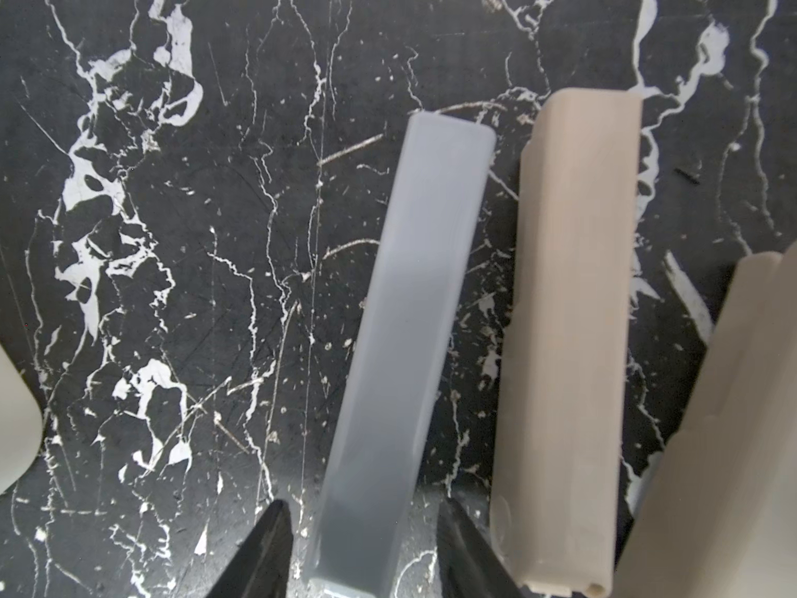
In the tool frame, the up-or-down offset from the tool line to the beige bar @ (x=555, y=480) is 0.5 cm up.
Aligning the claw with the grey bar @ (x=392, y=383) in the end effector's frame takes 0.6 cm to the right and 2.6 cm up.
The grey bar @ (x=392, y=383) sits 3.4 cm from the gripper's fingertips.
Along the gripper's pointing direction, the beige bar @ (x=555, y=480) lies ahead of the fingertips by 0.7 cm.
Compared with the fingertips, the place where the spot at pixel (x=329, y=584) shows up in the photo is lower.
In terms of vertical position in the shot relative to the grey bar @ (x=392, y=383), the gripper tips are further down.
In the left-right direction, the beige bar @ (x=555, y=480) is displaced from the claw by 5.2 cm to the right.
